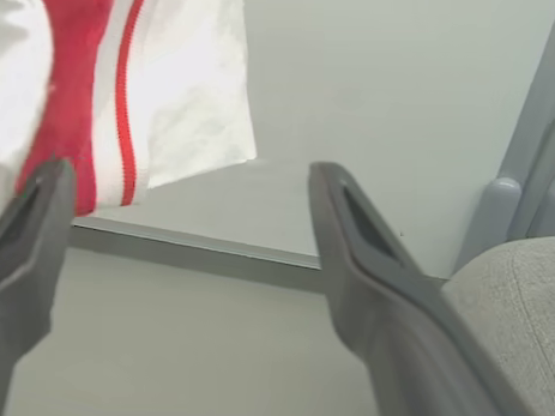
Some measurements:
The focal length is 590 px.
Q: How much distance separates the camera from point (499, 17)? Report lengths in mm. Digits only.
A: 641
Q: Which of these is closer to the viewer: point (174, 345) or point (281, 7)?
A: point (281, 7)
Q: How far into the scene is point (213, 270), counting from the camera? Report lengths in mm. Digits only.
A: 897
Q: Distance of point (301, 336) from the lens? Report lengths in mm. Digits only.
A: 818
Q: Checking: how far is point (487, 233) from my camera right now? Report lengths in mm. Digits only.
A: 765
